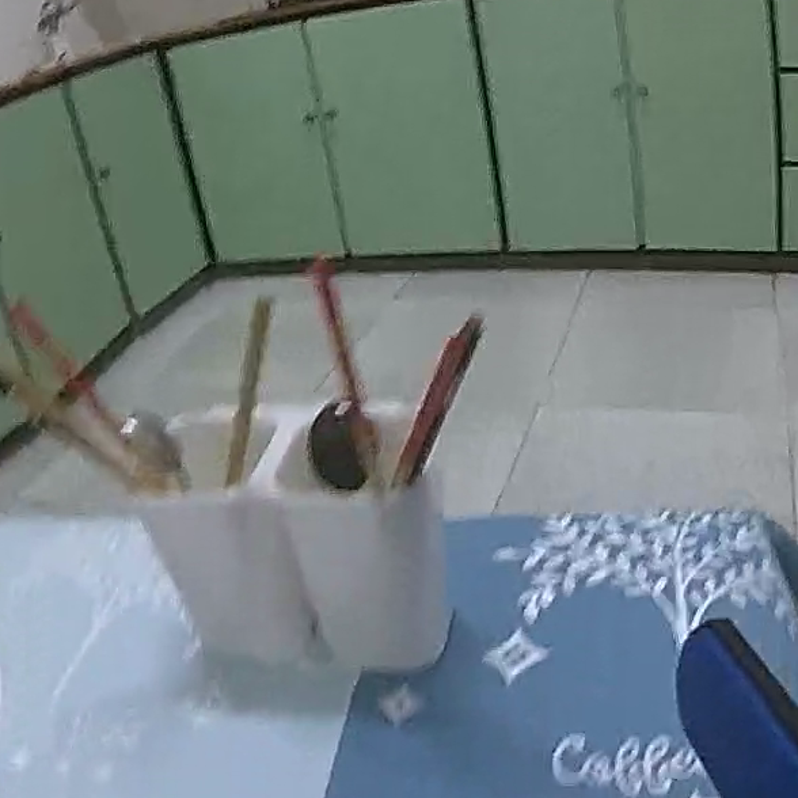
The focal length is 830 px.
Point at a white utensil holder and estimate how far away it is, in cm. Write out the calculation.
Position in the image: (369, 551)
Opposite edges: (297, 560), (440, 510)
Size in pixels = sqrt((440 - 297)**2 + (560 - 510)**2) = 151 px
Physical size ~ 7.1 cm
Distance from the camera = focal length * physical size / size in pixels = 830 * 7.1 / 151 = 39.0 cm
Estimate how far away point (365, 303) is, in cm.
218.3
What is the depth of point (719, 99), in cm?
172.8
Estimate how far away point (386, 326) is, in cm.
202.6
